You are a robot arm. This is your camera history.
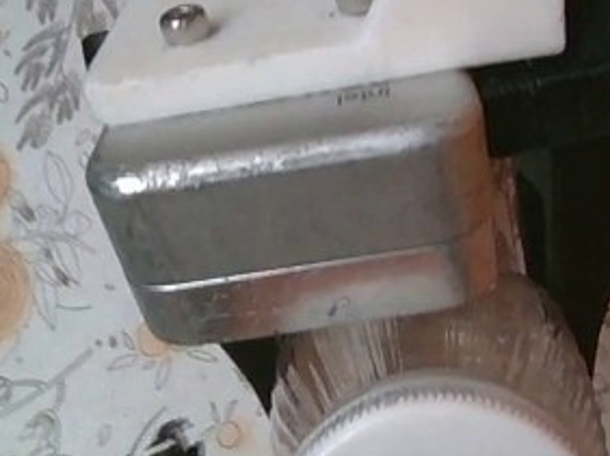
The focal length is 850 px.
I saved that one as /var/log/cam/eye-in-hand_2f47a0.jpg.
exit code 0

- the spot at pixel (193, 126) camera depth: 8.7 cm
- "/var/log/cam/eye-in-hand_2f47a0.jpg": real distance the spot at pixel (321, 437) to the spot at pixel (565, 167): 7.8 cm
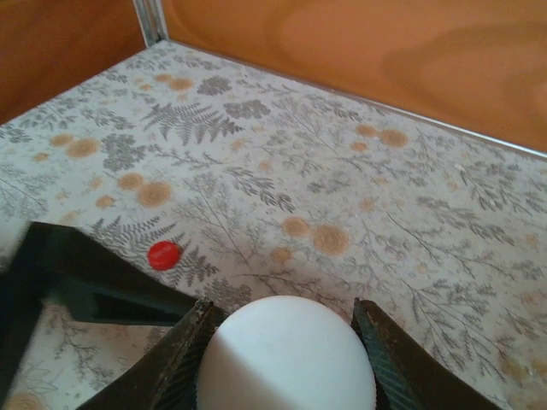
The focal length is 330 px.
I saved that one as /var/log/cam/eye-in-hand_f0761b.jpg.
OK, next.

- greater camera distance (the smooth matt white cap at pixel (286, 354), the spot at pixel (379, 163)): the spot at pixel (379, 163)
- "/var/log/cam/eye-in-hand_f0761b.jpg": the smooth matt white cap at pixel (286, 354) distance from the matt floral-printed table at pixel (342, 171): 37.7 cm
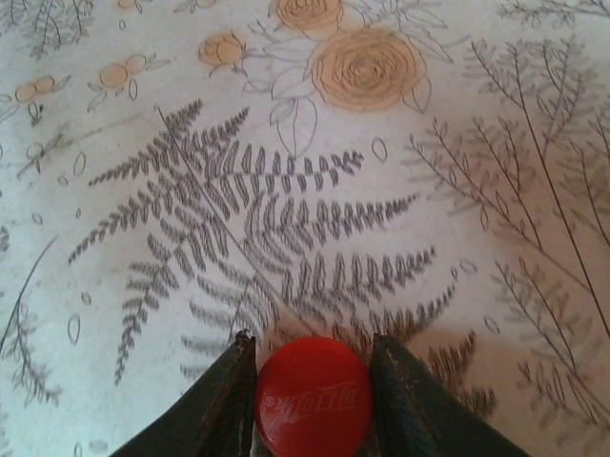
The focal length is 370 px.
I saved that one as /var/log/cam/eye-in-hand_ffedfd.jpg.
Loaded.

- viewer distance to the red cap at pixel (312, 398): 8.7 cm
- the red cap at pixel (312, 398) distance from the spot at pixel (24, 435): 8.2 cm
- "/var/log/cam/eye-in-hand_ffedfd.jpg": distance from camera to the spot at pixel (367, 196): 11.7 cm
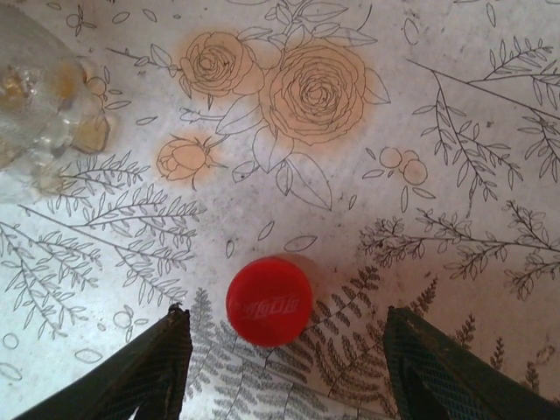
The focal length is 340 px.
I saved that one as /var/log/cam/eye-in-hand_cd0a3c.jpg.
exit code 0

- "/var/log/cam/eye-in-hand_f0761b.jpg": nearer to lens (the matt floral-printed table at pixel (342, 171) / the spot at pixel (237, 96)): the matt floral-printed table at pixel (342, 171)
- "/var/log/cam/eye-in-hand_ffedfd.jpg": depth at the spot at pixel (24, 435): 10.1 cm
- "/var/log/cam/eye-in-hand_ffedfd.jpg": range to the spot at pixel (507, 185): 11.3 cm
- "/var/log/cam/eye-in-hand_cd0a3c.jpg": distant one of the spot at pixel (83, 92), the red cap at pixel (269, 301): the spot at pixel (83, 92)
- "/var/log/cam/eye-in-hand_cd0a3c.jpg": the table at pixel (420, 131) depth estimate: 12.7 cm
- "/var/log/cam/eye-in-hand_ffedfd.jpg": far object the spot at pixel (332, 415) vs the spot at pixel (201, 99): the spot at pixel (201, 99)
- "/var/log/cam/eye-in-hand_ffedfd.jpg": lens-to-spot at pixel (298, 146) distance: 12.6 cm
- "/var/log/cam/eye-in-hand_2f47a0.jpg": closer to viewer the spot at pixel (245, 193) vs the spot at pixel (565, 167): the spot at pixel (245, 193)
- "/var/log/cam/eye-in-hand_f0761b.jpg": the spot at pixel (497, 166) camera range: 43.1 cm
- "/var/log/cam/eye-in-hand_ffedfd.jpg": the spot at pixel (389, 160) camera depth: 12.1 cm
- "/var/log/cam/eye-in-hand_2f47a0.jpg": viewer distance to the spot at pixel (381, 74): 8.7 cm
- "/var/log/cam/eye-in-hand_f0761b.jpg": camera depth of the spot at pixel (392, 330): 7.6 cm
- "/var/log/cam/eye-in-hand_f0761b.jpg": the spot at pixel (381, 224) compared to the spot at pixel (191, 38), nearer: the spot at pixel (381, 224)
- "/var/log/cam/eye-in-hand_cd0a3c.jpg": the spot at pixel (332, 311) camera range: 12.4 cm
